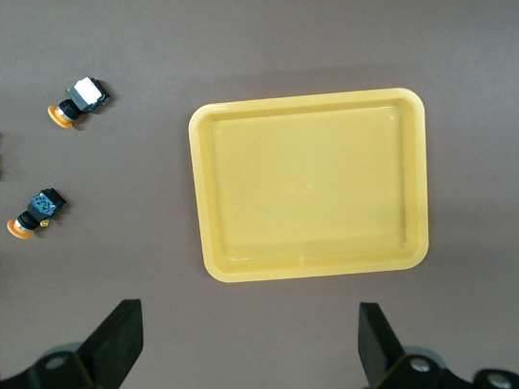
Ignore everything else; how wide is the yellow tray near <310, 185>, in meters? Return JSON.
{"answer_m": 0.335}
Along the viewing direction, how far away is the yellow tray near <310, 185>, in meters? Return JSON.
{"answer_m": 0.557}
